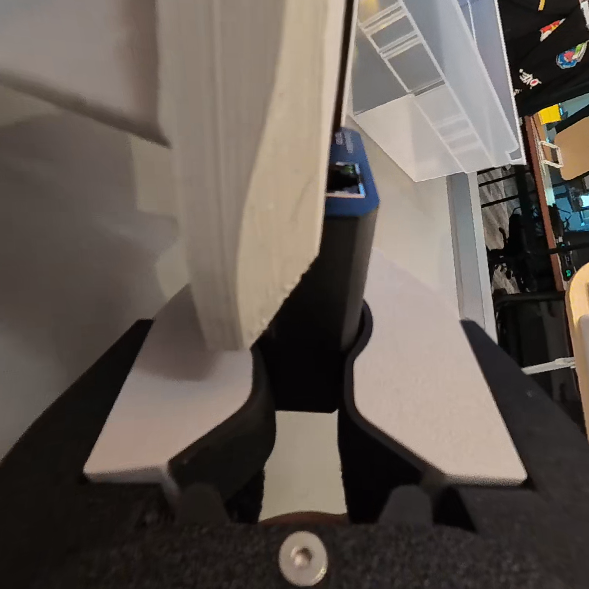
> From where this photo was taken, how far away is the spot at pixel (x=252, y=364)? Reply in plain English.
From where the picture was taken, the spot at pixel (x=252, y=364) is about 83 mm away.
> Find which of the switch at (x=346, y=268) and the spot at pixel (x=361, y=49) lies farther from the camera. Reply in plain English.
In this photo, of the switch at (x=346, y=268) and the spot at pixel (x=361, y=49), the more distant one is the spot at pixel (x=361, y=49).
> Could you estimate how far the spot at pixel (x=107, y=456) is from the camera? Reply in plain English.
The estimated depth of the spot at pixel (x=107, y=456) from the camera is 67 mm.
